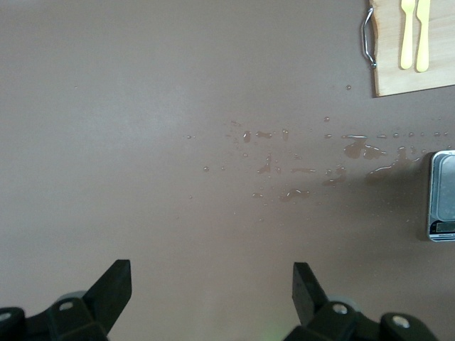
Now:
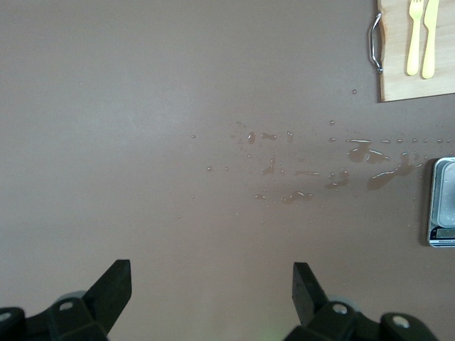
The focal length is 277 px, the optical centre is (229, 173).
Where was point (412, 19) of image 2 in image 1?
[404, 12]
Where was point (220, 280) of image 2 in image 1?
[220, 279]
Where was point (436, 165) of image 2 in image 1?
[434, 158]
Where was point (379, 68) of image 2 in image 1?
[373, 63]
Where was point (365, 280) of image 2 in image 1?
[366, 277]
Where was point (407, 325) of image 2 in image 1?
on the gripper
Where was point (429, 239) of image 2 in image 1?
[428, 233]
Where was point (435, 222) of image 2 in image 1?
[434, 216]
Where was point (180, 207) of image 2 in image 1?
[178, 207]
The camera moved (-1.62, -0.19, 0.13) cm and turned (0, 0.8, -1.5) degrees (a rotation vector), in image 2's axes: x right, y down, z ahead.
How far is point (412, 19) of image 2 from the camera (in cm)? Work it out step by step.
Match in image 1: (404, 12)
Lens distortion: small
Without the rotation = (404, 12) rotated by (0, -0.8, 1.5) degrees = (403, 18)
Shift in x = 403 − 412 = -9 px, too small to triangulate
Depth by eye ≈ 53.5 cm
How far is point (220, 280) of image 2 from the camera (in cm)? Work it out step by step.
Match in image 1: (220, 279)
Lens distortion: small
Without the rotation = (220, 279) rotated by (0, -0.8, 1.5) degrees = (213, 279)
Shift in x = 213 − 220 = -7 px, too small to triangulate
Depth by eye ≈ 65.8 cm
